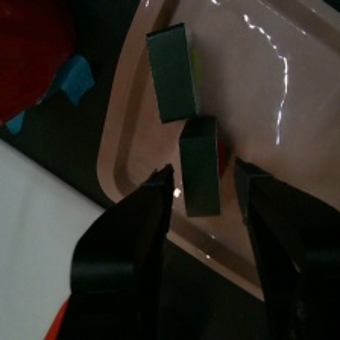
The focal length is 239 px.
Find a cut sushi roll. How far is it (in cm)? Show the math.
Position in the image: (176, 73)
Endpoints: (152, 76), (190, 70)
Apparent size = √((190 - 152)² + (76 - 70)²) = 38 px
Physical size ≈ 2.1 cm
Distance from the camera = focal length × physical size / apparent size = 239 × 2.1 / 38 = 13.2 cm
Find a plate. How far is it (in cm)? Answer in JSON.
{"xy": [308, 134], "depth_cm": 15.5}
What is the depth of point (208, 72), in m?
0.153
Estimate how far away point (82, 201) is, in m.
0.182
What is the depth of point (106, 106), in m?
0.164
